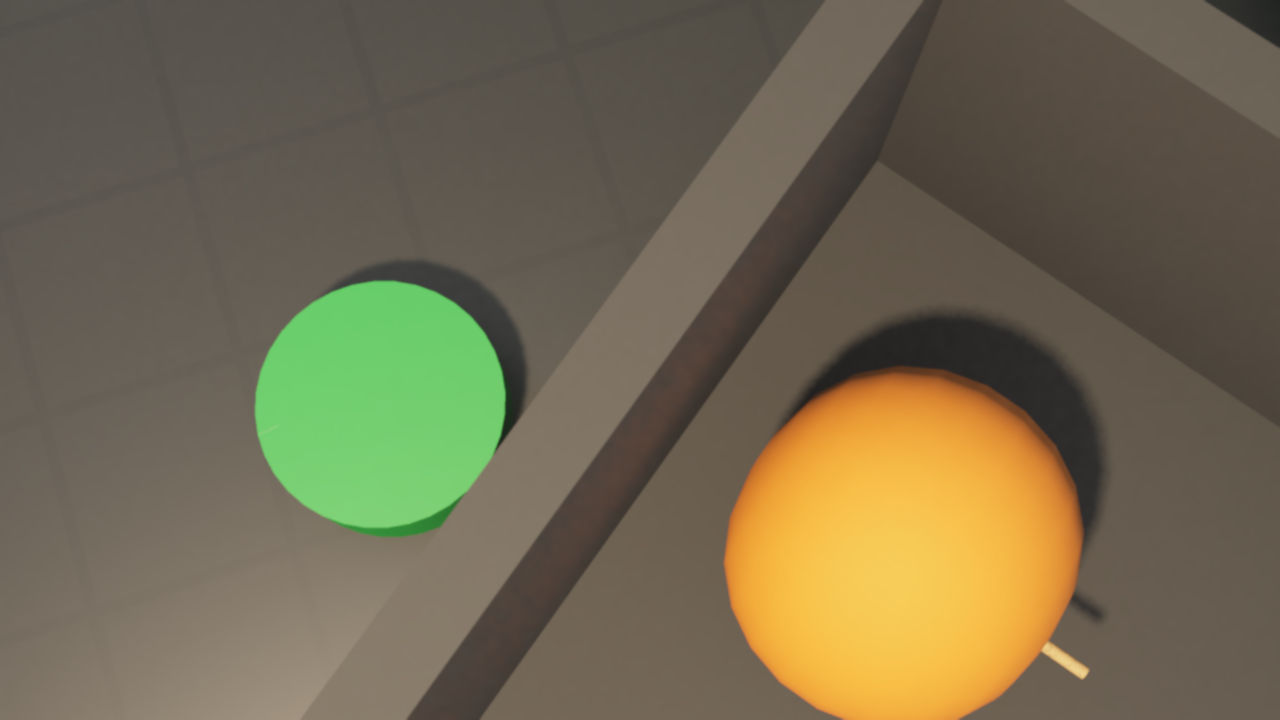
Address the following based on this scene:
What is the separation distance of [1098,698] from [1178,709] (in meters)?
0.017

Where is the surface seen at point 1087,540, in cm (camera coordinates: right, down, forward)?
(9.8, 4.0, 37.7)

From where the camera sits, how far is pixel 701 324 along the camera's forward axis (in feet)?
0.924

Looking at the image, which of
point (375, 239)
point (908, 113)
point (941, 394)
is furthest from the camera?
point (375, 239)

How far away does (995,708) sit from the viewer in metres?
0.371

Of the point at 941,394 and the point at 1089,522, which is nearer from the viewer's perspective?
the point at 941,394

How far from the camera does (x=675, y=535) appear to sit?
0.378 metres

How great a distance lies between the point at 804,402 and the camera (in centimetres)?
38.4

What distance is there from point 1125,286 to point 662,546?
0.374 feet

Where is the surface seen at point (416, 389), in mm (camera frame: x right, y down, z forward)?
(-48, 6, 367)

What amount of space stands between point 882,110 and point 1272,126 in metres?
0.080

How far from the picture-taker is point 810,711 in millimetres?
371

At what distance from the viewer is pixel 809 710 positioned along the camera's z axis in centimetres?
37.1

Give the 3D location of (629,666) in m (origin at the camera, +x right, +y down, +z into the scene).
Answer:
(-0.002, 0.066, 0.373)

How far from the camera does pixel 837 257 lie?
1.281ft

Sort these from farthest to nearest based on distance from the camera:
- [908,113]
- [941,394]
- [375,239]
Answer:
[375,239], [908,113], [941,394]

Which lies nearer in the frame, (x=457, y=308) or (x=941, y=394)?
(x=941, y=394)

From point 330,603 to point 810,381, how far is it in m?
0.117

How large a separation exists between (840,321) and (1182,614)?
0.098 m

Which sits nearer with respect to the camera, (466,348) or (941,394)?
(941,394)

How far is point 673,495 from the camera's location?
1.247ft

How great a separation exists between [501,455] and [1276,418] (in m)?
0.197

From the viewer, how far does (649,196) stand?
39.7 cm
